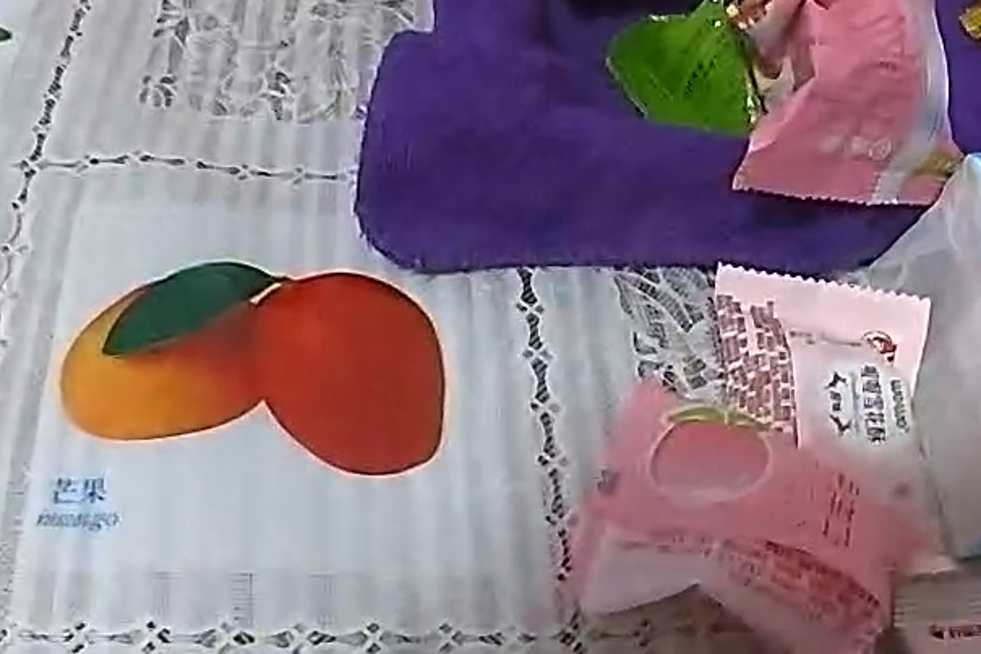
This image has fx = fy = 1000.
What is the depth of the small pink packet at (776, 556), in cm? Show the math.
Physical span ≈ 6.1 cm
Edge pixels: (594, 488), (891, 599)
Apparent span = sqrt((891 - 594)^2 + (599 - 488)^2) = 317 px
Distance = focal length * physical span / apparent span = 1000 * 6.1 / 317 = 19.2 cm
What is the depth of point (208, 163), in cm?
23.4
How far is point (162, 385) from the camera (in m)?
0.198
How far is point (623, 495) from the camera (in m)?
0.189
